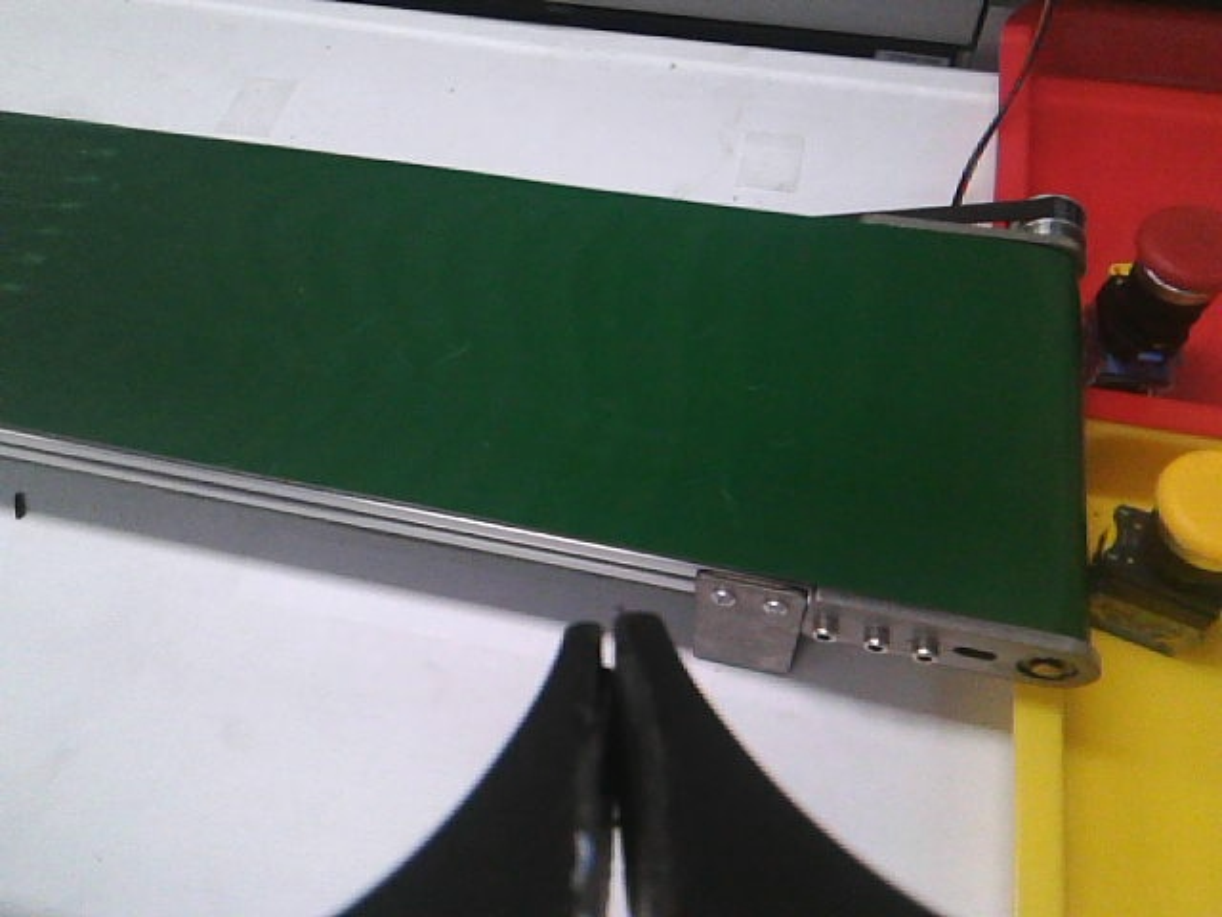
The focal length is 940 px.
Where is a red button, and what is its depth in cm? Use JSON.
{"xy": [1177, 237], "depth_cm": 32.7}
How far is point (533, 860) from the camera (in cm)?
6.6
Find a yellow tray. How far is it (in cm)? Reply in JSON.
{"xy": [1117, 755], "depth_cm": 31.1}
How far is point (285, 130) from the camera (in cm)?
50.5
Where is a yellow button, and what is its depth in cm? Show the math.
Pixel: (1190, 482)
Opposite edges: (1188, 453), (1188, 562)
Apparent span = 562 - 453 = 109 px
Real span: about 3.3 cm
Depth = focal length * real span / apparent span = 940 * 3.3 / 109 = 28.5 cm
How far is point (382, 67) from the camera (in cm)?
53.0
